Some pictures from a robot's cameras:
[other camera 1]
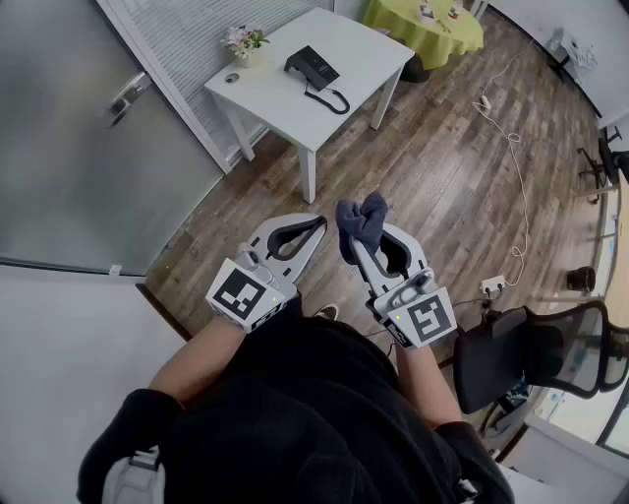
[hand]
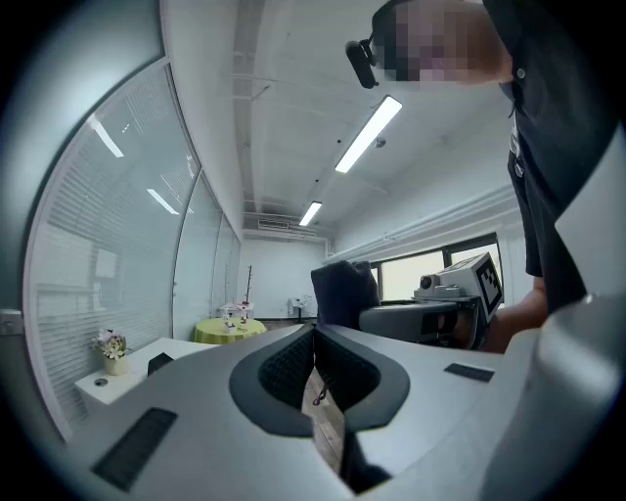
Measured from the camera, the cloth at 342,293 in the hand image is 0.4 feet away.
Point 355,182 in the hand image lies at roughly 9.0 feet from the camera.
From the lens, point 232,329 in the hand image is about 4.2 feet away.
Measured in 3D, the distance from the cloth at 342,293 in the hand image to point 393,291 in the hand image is 10.7 feet.
